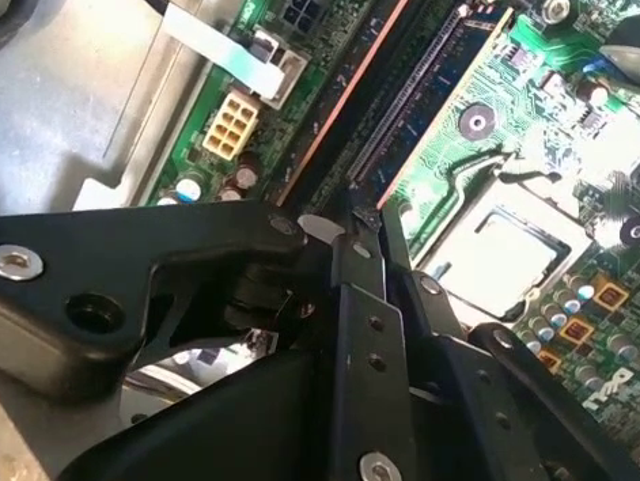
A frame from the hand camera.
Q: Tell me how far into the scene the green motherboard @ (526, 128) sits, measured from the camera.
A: The camera is 17.4 cm from the green motherboard @ (526, 128).
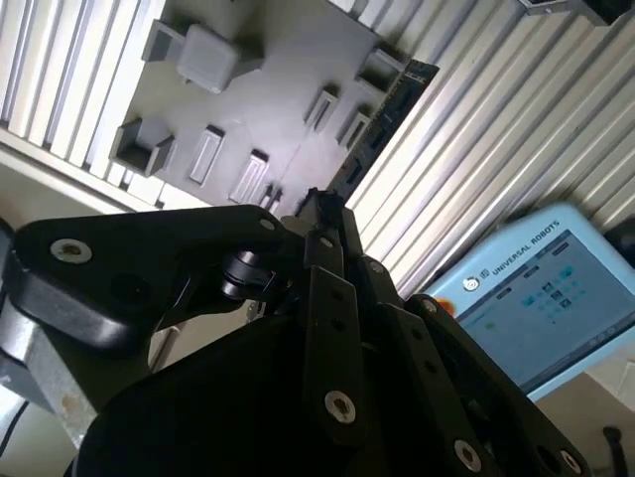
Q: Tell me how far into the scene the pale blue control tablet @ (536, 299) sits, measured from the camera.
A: The camera is 42.9 cm from the pale blue control tablet @ (536, 299).
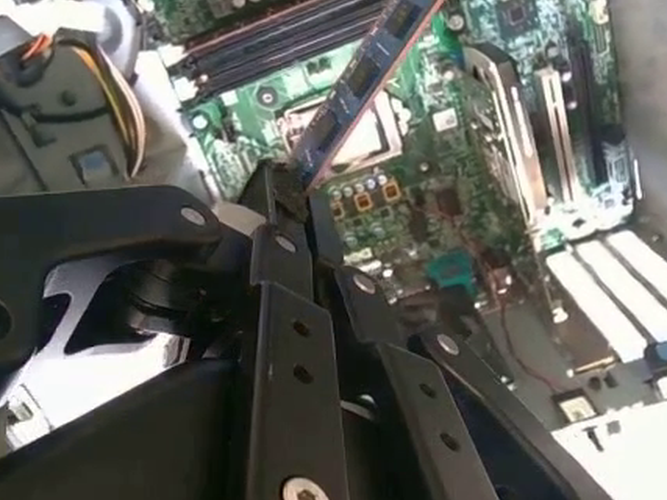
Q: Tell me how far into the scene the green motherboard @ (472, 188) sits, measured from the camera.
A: The camera is 40.3 cm from the green motherboard @ (472, 188).
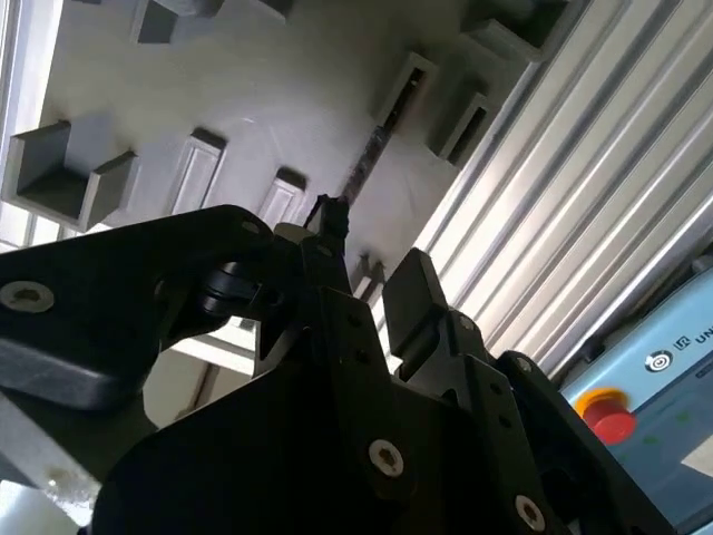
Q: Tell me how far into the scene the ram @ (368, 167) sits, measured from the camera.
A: The camera is 23.8 cm from the ram @ (368, 167).
